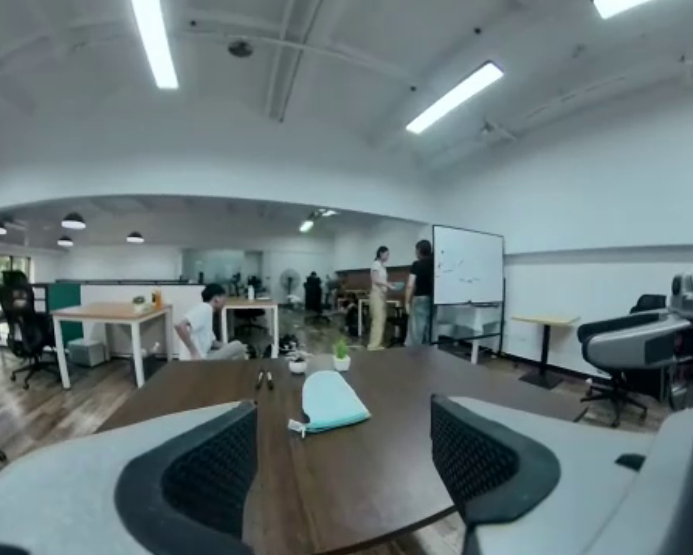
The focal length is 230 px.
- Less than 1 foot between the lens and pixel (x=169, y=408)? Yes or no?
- No
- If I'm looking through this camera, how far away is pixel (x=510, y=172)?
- 8.6 feet
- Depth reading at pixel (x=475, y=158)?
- 10.2 feet
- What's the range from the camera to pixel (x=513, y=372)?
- 7.5 feet
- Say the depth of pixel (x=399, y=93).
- 8.0 feet
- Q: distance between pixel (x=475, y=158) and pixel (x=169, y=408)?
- 13.7 feet
